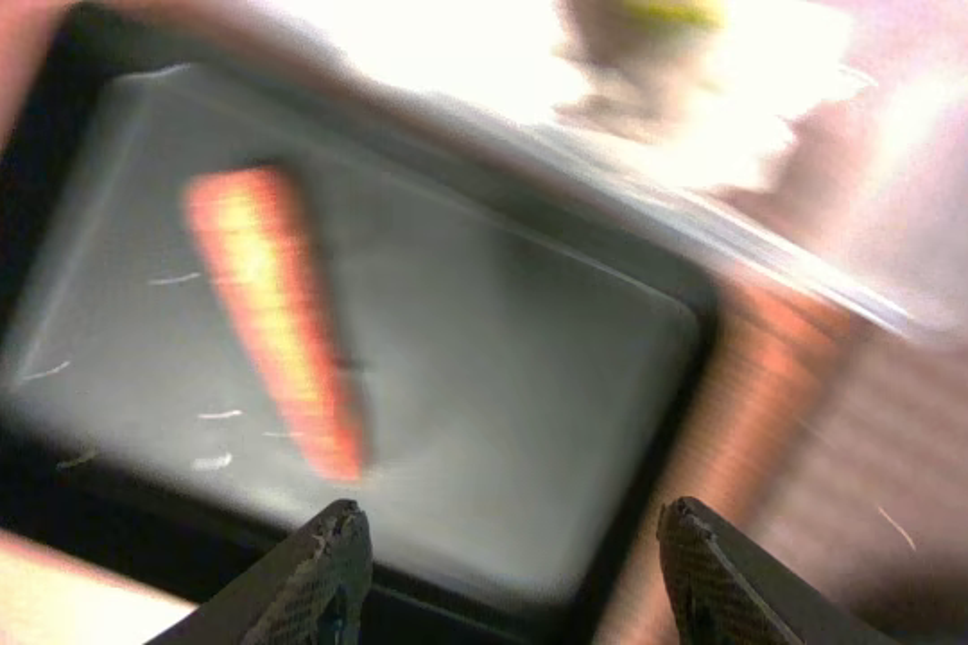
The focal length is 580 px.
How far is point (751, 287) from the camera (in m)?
0.261
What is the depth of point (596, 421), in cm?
25.6
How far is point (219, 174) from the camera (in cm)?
23.5
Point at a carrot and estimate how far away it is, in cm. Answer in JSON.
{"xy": [244, 212], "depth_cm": 21.3}
